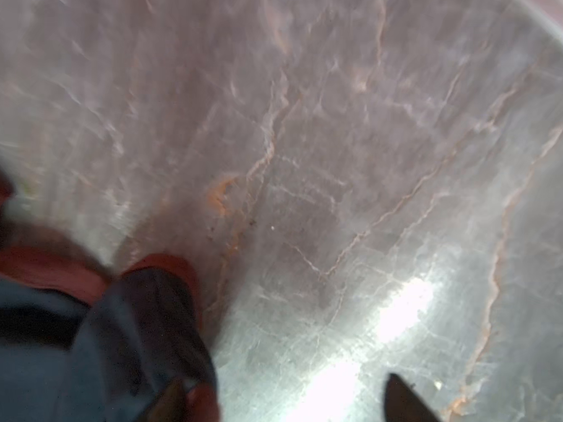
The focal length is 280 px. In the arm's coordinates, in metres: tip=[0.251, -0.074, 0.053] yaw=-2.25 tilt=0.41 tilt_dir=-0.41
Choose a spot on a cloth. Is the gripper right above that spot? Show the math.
Cloth: pixel (30, 354)
Where the gripper would land: (288, 333)
Offset right in the image ≈ -0.118 m
Offset up in the image ≈ -0.005 m
Image right, in the arm's axes = (cos(yaw), sin(yaw)) = (cos(-2.25), sin(-2.25)) = (-0.628, -0.778)
Image up, in the arm's axes = (-sin(yaw), cos(yaw)) = (0.778, -0.628)
Move = offset right × image right + offset up × image up = -0.118 × (-0.628, -0.778) + (-0.005) × (0.778, -0.628) = (0.070, 0.095) m
Goal = tip + move = (0.251, -0.074) + (0.070, 0.095) = (0.321, 0.021) m
Distance to move = √(0.070² + 0.095²) = 0.118 m
Lined up (within 0.02 m)? 0.118 ≥ 0.02, so no
